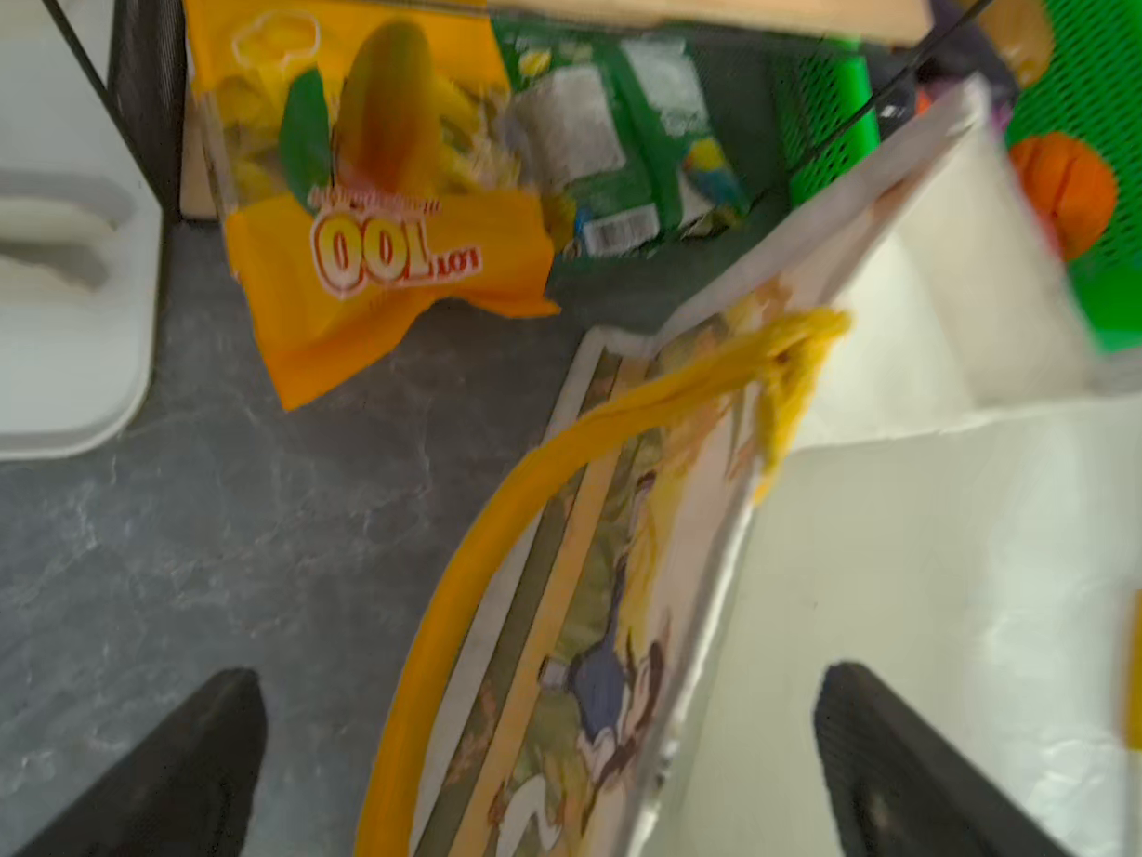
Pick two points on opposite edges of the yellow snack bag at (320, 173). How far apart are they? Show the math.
Actual size ≈ 12.4 cm
Opposite edges: (220, 201), (500, 125)
Apparent size = √((500 − 220)² + (201 − 125)²) = 290 px
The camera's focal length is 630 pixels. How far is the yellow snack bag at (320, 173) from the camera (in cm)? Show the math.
Distance from the camera = focal length × actual size / apparent size = 630 × 12.4 / 290 = 26.9 cm
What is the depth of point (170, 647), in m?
0.269
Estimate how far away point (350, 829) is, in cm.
26.9
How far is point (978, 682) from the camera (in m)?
0.188
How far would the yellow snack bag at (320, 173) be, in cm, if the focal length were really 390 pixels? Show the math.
Distance from the camera = focal length × actual size / apparent size = 390 × 12.4 / 290 = 16.7 cm
